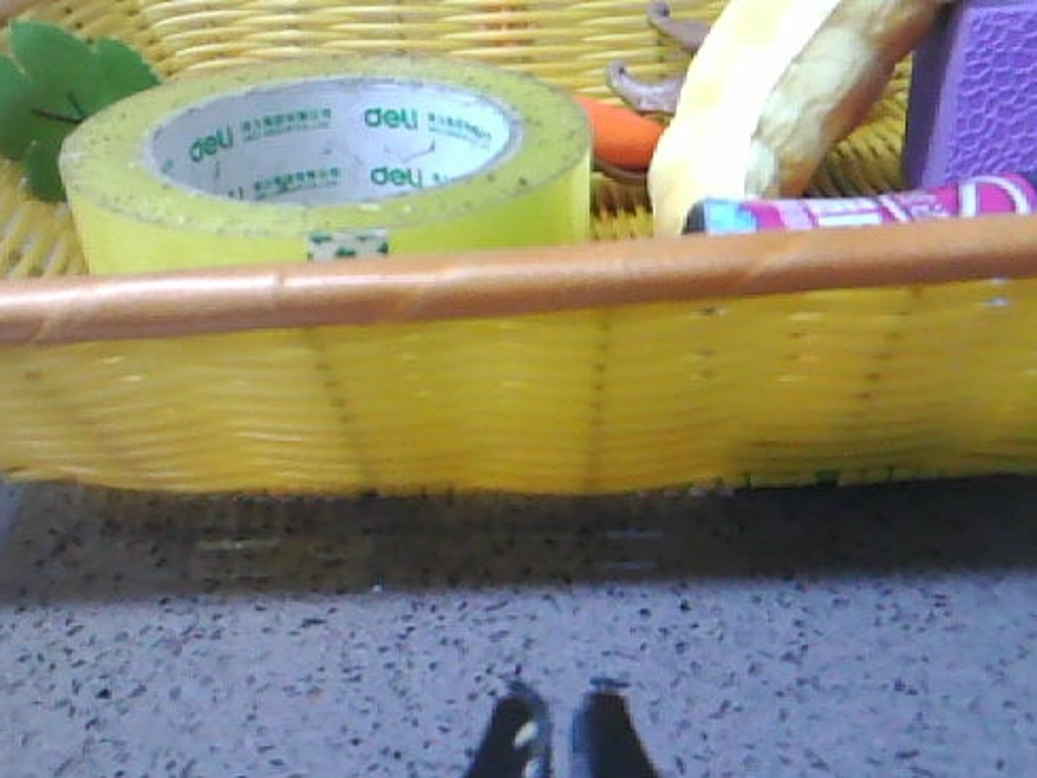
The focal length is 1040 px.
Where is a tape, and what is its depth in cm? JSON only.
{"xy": [319, 157], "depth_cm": 26.6}
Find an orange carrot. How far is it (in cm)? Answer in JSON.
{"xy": [626, 136], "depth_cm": 30.8}
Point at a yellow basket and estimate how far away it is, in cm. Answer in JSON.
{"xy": [1002, 344], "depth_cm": 16.0}
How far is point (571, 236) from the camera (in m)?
0.214
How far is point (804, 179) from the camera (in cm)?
28.3
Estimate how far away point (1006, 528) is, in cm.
20.2
